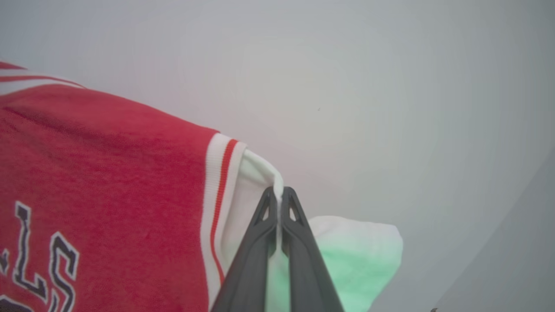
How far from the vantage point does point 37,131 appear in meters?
0.133

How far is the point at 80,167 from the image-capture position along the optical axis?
0.137 metres

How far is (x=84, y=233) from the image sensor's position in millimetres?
139

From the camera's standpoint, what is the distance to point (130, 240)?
14.0 cm

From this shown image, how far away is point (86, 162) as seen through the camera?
13.7cm

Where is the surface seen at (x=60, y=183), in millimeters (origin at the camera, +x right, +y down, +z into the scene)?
(-141, 18, 135)

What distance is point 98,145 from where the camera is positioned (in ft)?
0.446

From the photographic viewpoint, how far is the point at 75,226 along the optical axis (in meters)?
0.138

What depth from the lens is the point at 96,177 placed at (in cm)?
13.8

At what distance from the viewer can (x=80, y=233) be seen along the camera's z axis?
0.139 metres
